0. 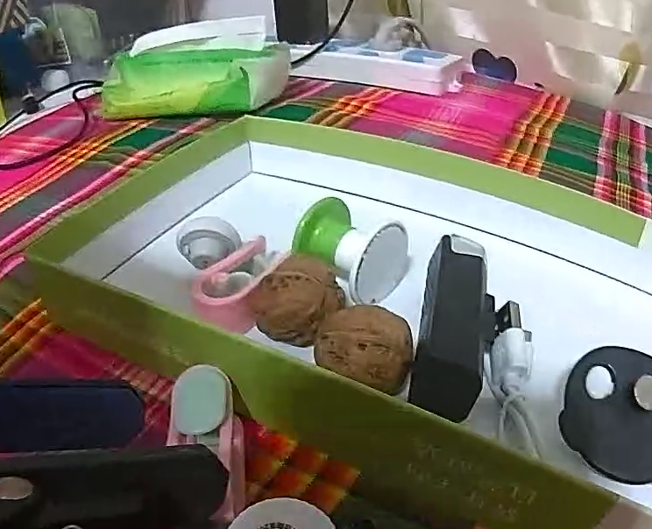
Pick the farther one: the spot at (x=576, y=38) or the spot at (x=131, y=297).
the spot at (x=576, y=38)
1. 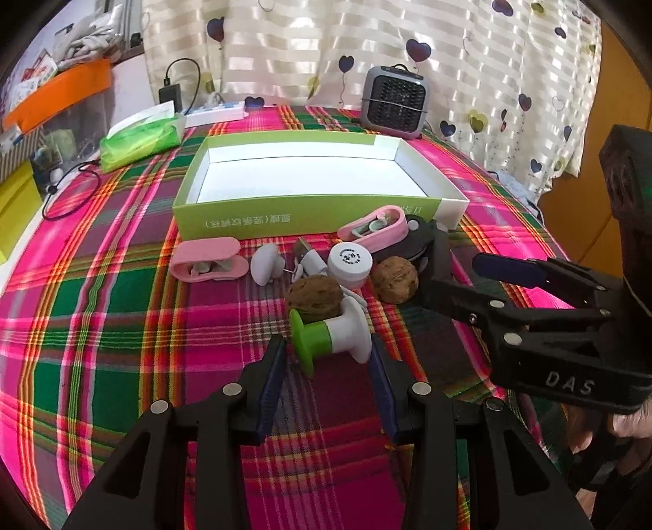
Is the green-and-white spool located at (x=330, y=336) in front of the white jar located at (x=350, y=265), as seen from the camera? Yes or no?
yes
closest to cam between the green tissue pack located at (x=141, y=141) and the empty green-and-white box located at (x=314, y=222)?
the empty green-and-white box
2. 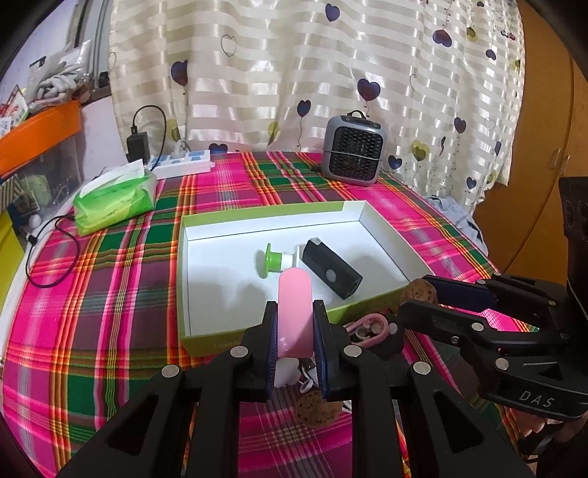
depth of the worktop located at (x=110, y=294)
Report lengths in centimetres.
17.7 centimetres
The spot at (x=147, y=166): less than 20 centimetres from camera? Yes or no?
no
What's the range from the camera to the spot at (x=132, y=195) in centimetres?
25.9 centimetres
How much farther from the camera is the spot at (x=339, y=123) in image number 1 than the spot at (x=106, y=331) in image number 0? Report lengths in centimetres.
23.5 centimetres
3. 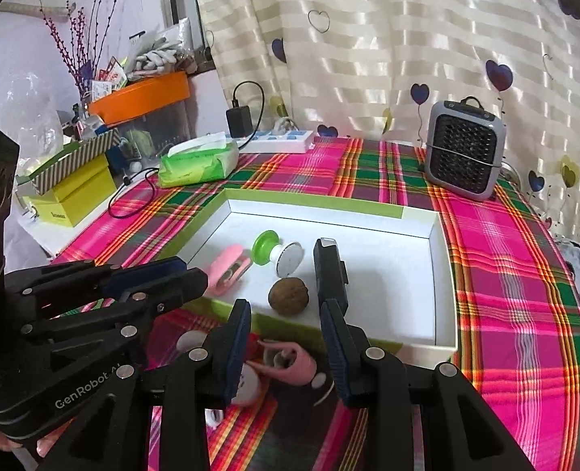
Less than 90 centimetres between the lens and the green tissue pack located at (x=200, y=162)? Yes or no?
yes
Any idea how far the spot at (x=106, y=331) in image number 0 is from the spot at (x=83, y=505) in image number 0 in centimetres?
10.6 centimetres
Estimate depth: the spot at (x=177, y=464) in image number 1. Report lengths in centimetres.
5.0 centimetres
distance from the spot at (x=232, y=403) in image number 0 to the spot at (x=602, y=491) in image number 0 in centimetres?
10.7 centimetres
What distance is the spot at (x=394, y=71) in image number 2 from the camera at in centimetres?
40.9 centimetres
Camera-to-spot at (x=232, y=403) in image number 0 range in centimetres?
15.6 centimetres
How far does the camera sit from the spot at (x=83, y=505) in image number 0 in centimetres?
8.0 centimetres
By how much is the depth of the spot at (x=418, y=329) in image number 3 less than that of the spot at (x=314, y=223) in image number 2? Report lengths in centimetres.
13.6 centimetres
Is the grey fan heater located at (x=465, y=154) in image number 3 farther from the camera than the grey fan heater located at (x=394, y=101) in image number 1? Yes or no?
no
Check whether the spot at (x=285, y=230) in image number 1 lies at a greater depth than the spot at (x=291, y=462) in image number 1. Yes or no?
yes
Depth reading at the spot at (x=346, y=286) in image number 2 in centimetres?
20.9 centimetres
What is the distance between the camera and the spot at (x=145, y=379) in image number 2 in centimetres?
12.8 centimetres
